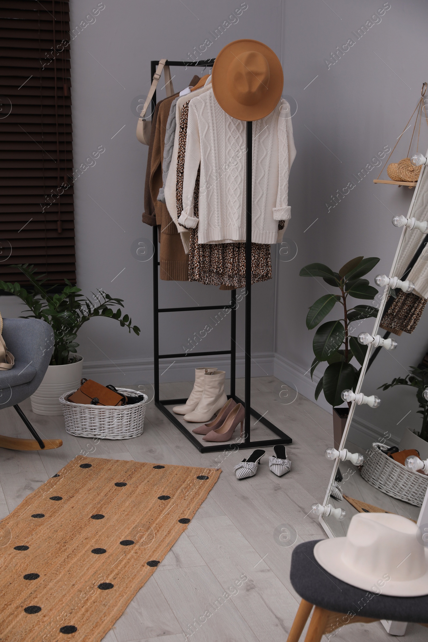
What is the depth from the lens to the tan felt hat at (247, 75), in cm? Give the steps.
Opposite edges: (247, 39), (247, 121)
Actual size across the line of sight ≈ 33.6 cm
Apparent size = 121 - 39 = 82 px
Focal length ≈ 570 px
Depth = focal length · actual size / apparent size = 570 · 33.6 / 82 = 233.6 cm
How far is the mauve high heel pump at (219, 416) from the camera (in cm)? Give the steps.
Opposite edges: (197, 434), (235, 402)
Actual size across the line of sight ≈ 24.5 cm
Apparent size = √((235 - 197)² + (434 - 402)²) = 50 px
Depth = focal length · actual size / apparent size = 570 · 24.5 / 50 = 279.3 cm
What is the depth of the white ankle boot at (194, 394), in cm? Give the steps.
Opposite edges: (207, 367), (180, 414)
Actual size across the line of sight ≈ 28.9 cm
Apparent size = √((207 - 180)² + (414 - 367)²) = 54 px
Depth = focal length · actual size / apparent size = 570 · 28.9 / 54 = 305.1 cm
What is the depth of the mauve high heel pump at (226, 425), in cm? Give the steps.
Opposite edges: (203, 440), (241, 403)
Actual size across the line of sight ≈ 25.4 cm
Apparent size = √((241 - 203)² + (440 - 403)²) = 53 px
Depth = focal length · actual size / apparent size = 570 · 25.4 / 53 = 273.2 cm
